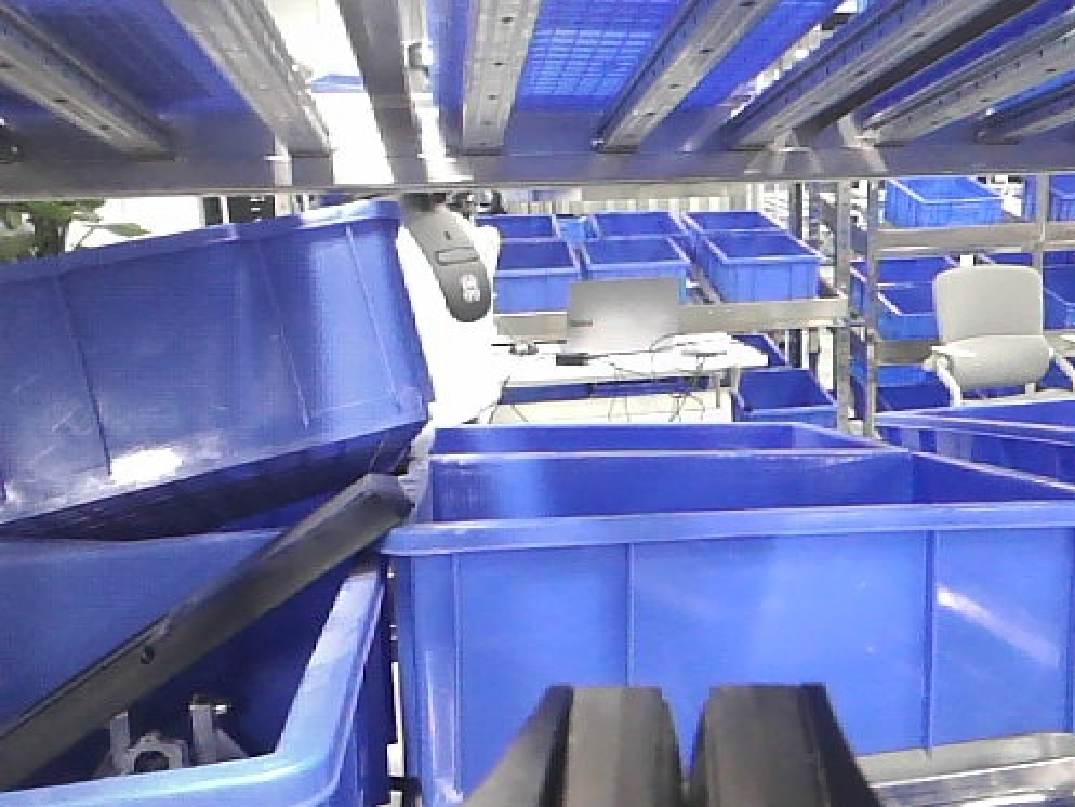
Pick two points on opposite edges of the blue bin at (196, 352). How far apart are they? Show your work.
Physical span ≈ 21.0 cm
Endpoints: (176, 235), (226, 521)
Span in pixels = √((226 - 176)² + (521 - 235)²) = 290 px
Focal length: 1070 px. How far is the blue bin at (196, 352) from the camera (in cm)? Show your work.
Distance from the camera = focal length · physical span / span in pixels = 1070 · 21.0 / 290 = 77.5 cm
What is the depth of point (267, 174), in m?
0.968
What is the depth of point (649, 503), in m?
1.001
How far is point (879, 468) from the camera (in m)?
0.960
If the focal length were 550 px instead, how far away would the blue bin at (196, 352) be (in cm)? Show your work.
Distance from the camera = focal length · physical span / span in pixels = 550 · 21.0 / 290 = 39.8 cm
